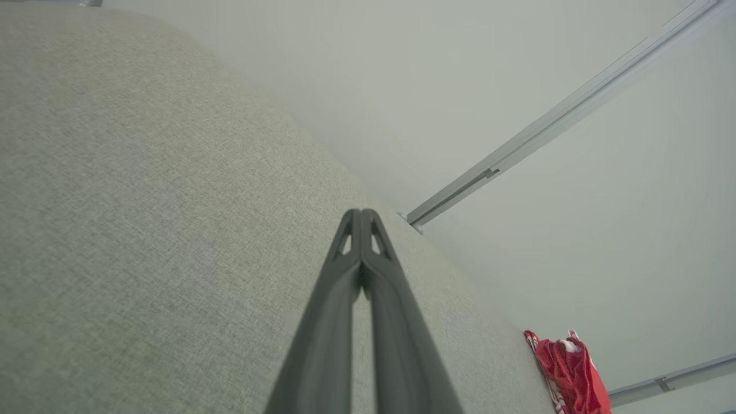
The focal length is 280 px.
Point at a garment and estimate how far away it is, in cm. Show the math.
Position in the image: (570, 371)
Opposite edges: (547, 381), (592, 362)
Span in pixels = sqrt((592 - 547)**2 + (381 - 362)**2) = 49 px
Actual span ~ 7.8 cm
Depth = focal length * actual span / span in pixels = 280 * 7.8 / 49 = 44.6 cm
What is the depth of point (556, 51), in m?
0.566
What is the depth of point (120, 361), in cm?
13.5
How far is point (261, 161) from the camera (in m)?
0.299
